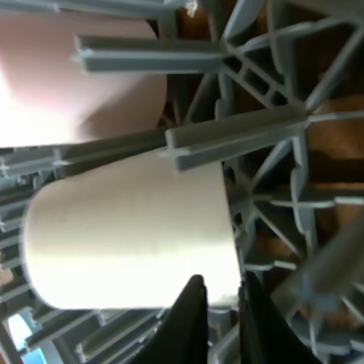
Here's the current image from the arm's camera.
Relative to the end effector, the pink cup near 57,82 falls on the left.
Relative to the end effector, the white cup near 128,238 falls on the left.
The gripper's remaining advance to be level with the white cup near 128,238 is 2.5 centimeters.
